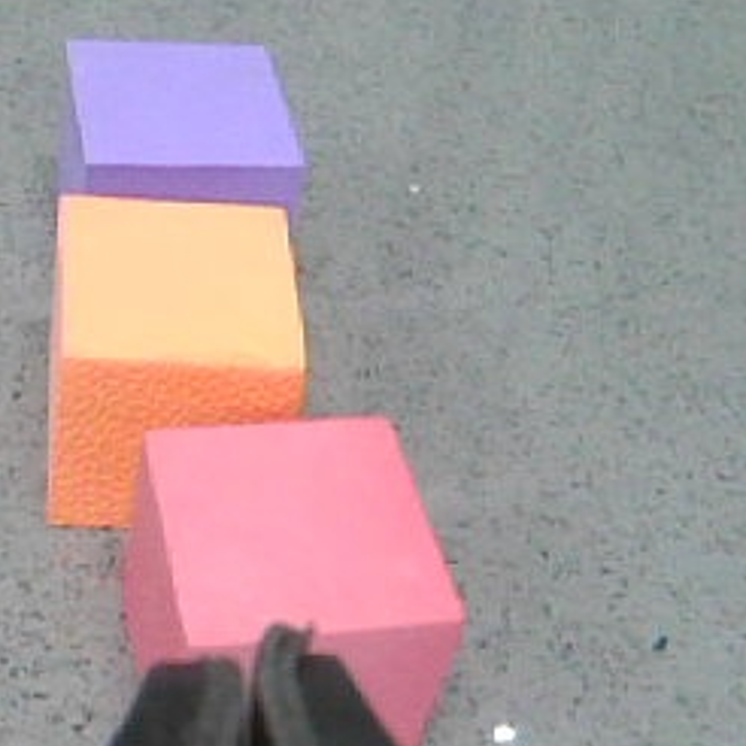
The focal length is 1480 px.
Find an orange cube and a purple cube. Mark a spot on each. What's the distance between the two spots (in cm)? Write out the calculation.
Orange cube: pixel (174, 319), depth ≈ 35.2 cm
Purple cube: pixel (168, 122), depth ≈ 41.1 cm
Offset in the image plane ≈ 5.8 cm
Depth offset = 41.1 - 35.2 = 5.9 cm
Total distance = √(offset in the image plane² + depth offset²) = √(5.8² + 5.9²) = 8.3 cm
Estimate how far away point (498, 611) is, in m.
0.380
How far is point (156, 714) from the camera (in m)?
0.108
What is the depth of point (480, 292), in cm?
47.1
